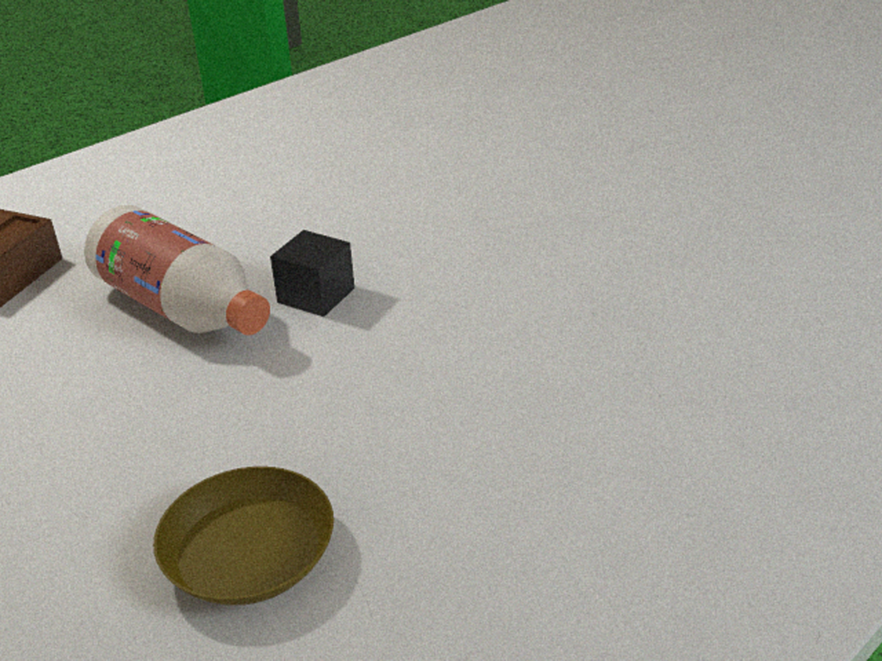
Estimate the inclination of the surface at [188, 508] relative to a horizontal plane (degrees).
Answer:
About 60 degrees
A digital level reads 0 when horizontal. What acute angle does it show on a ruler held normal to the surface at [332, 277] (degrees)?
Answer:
About 0 degrees
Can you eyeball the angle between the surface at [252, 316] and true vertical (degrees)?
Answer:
About 0 degrees
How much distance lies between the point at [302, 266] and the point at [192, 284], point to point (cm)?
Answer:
About 8.2cm
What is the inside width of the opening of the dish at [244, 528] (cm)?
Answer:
About 9.9cm
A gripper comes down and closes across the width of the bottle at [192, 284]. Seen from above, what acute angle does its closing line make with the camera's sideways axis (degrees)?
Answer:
About 48 degrees
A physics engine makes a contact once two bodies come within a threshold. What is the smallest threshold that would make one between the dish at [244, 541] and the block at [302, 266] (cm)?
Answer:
About 18.3cm
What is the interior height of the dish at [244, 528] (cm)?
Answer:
About 1.6cm
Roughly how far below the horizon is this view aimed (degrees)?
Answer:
About 36 degrees
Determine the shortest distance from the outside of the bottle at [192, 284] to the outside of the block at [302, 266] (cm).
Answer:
About 2.0cm
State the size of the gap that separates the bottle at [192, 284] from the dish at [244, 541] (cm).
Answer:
About 13.3cm
